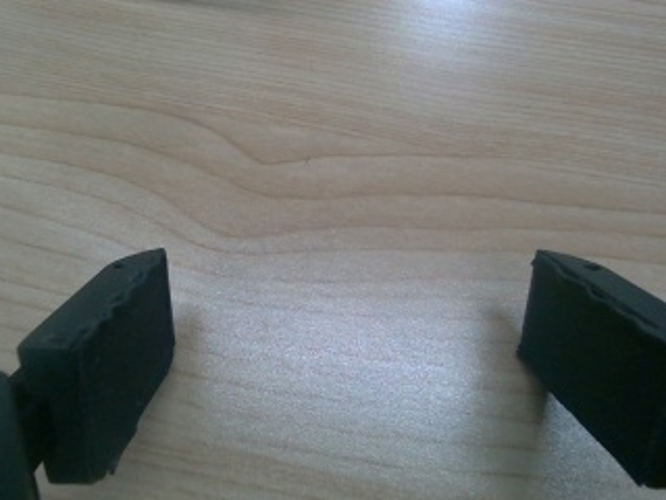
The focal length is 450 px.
Please compare the point at (x=182, y=223) and the point at (x=562, y=286) and say which is nearer to the camera.
the point at (x=562, y=286)
please estimate depth for the point at (x=200, y=198)
Roughly is fine.
around 5in
Work out how much farther the point at (x=506, y=130) lies from the camera than the point at (x=465, y=294) does. Roughly is fine.
around 1in
I need the actual distance from the point at (x=242, y=190) to the point at (x=562, y=286), not the on-screen one. Roughly is fine.
around 3in
